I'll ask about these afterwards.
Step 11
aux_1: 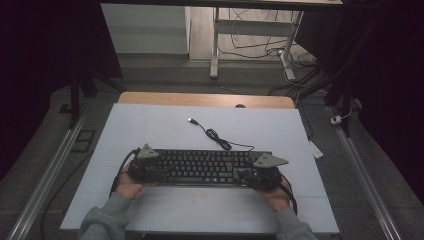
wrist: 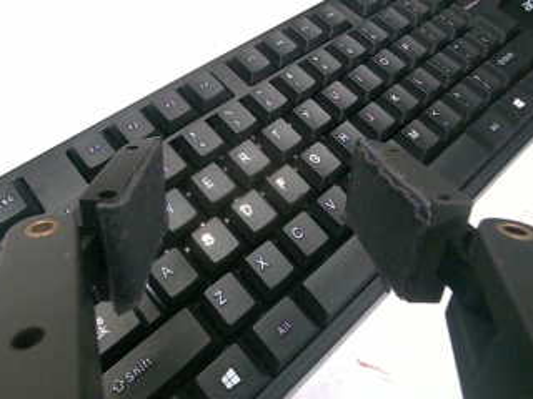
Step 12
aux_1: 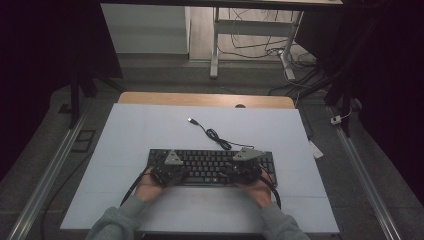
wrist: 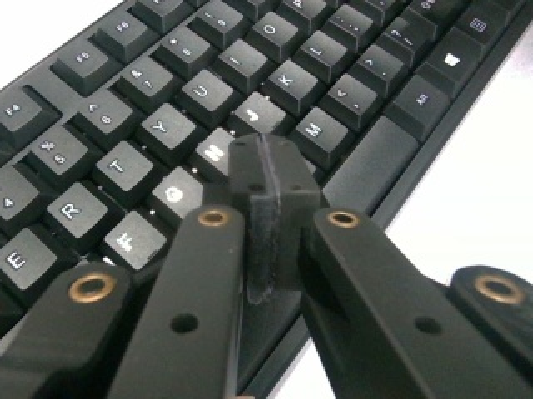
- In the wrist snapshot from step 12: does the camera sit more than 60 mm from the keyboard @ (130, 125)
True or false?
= true
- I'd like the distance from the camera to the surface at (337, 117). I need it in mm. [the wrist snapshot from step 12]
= 128
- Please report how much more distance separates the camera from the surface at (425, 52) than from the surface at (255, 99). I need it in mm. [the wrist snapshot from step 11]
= 32
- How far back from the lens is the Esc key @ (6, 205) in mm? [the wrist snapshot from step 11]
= 122
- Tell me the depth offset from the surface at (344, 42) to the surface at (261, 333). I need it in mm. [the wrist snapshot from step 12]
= -41
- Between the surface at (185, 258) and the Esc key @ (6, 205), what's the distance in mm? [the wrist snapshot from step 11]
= 68
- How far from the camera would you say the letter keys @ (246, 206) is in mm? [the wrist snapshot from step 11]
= 138
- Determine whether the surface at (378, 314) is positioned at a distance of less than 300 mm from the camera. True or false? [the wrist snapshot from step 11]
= true
